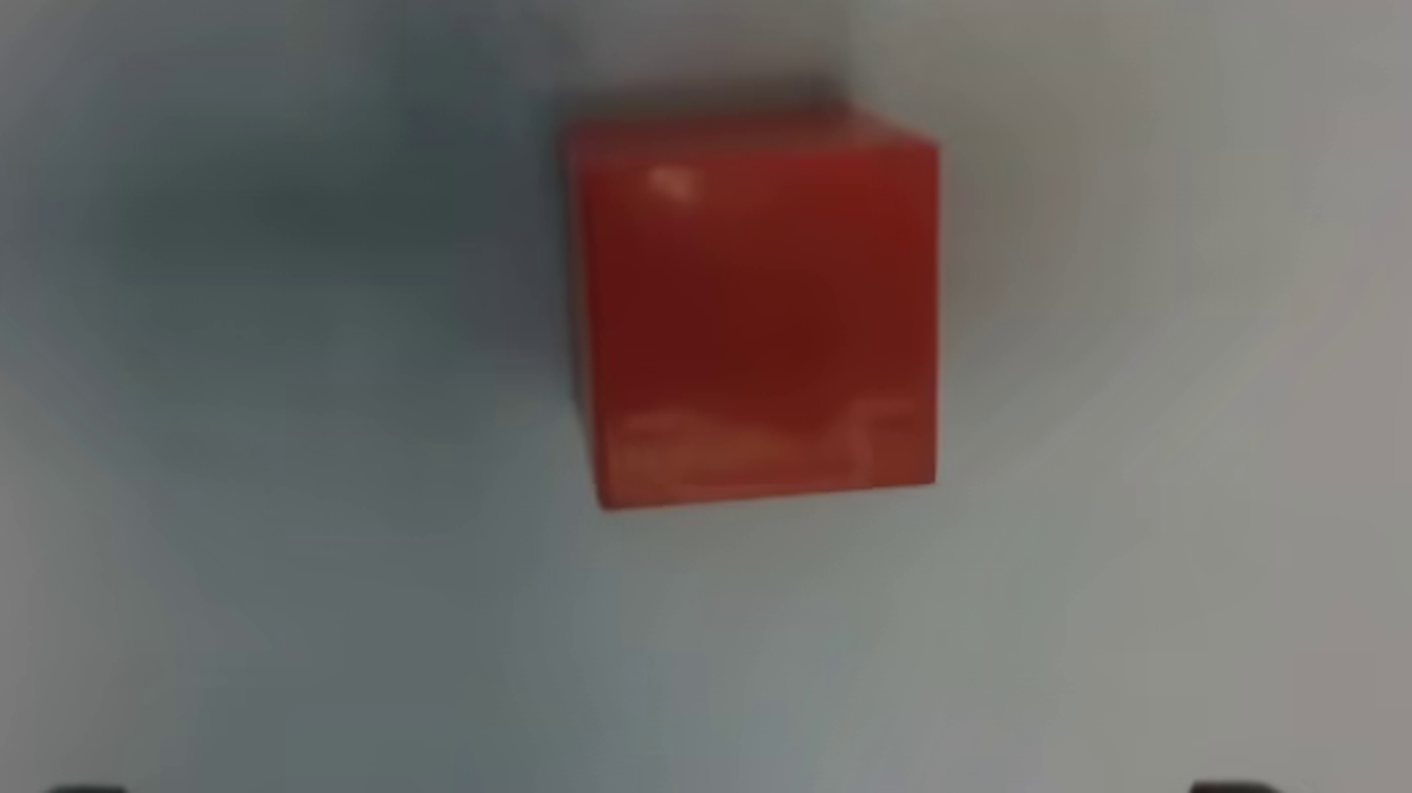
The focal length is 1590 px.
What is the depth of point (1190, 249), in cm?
23.4
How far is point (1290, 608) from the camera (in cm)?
25.2
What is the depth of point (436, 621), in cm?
24.3
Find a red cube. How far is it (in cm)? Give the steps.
Position in the image: (758, 252)
Opposite edges: (578, 316), (936, 295)
Apparent size = sqrt((936 - 578)**2 + (316 - 295)**2) = 359 px
Actual size ~ 4.1 cm
Depth = focal length * actual size / apparent size = 1590 * 4.1 / 359 = 18.2 cm
